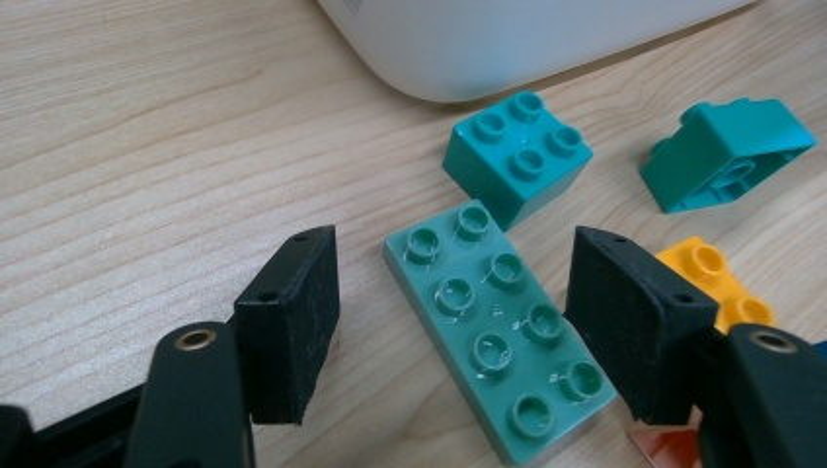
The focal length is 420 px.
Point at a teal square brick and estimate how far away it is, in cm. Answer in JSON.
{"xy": [529, 377], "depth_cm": 10.1}
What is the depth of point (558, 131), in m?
0.127
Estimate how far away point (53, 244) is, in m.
0.111
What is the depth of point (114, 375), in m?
0.099
